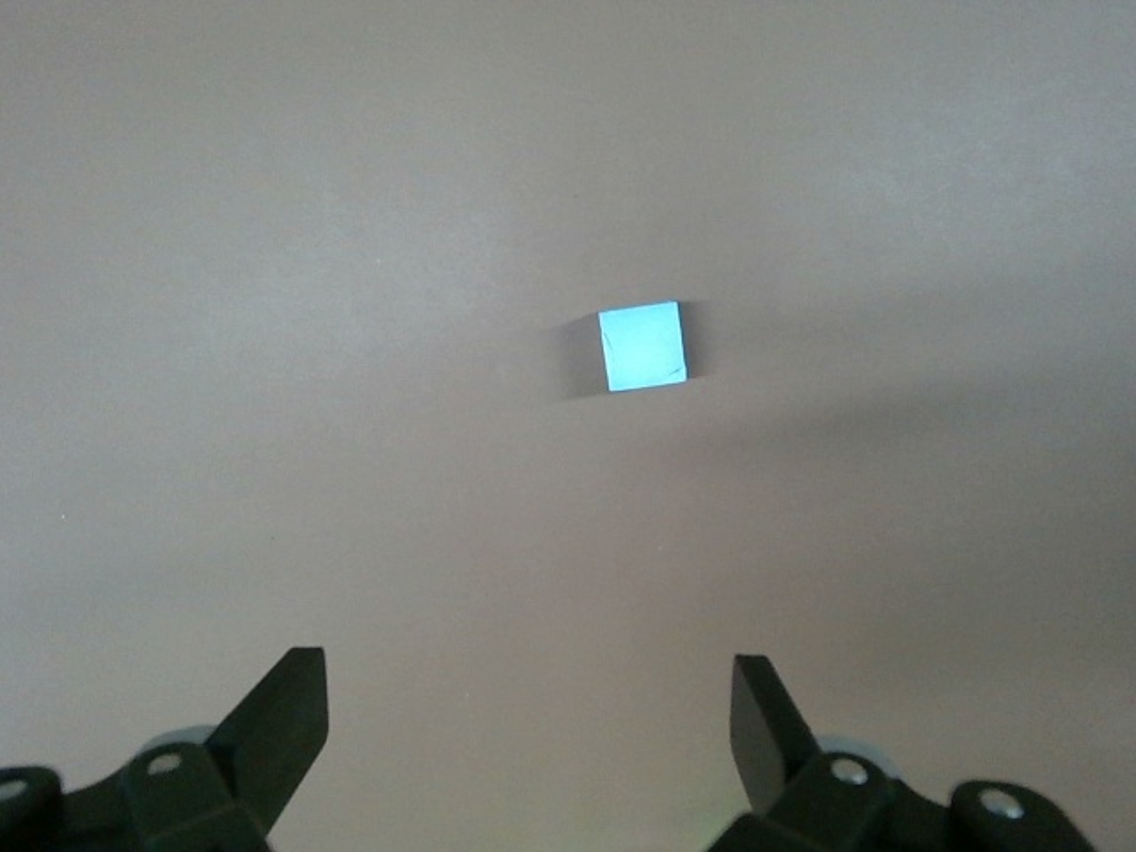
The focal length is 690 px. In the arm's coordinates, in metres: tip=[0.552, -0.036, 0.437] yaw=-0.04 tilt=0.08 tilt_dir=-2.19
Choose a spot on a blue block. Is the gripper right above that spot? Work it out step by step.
Blue block: at (645, 355)
Where the gripper would land: (583, 427)
Error right in the picture ≈ 0.052 m
Error up in the picture ≈ 0.062 m
Picture right, in the arm's axes = (cos(yaw), sin(yaw)) = (cos(-0.04), sin(-0.04)) = (0.999, -0.040)
Picture up, in the arm's axes = (-sin(yaw), cos(yaw)) = (0.040, 0.999)
Move = error right × picture right + error up × picture up = 0.052 × (0.999, -0.040) + 0.062 × (0.040, 0.999) = (0.054, 0.060) m
Target = tip + move = (0.552, -0.036) + (0.054, 0.060) = (0.606, 0.024) m
Length of the move = √(0.054² + 0.060²) = 0.081 m
Lined up (within 0.02 m)? 0.081 ≥ 0.02, so no
